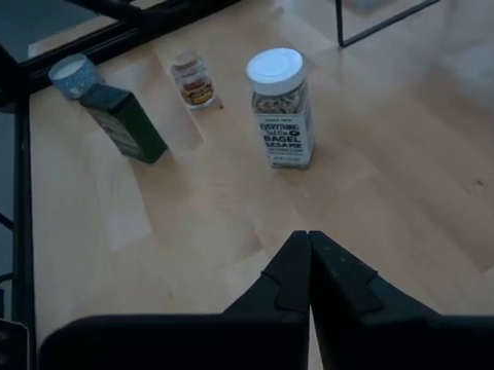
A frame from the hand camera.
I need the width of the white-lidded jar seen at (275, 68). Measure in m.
0.046
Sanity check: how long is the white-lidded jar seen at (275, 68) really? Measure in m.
0.110
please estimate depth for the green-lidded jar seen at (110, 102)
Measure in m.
0.321
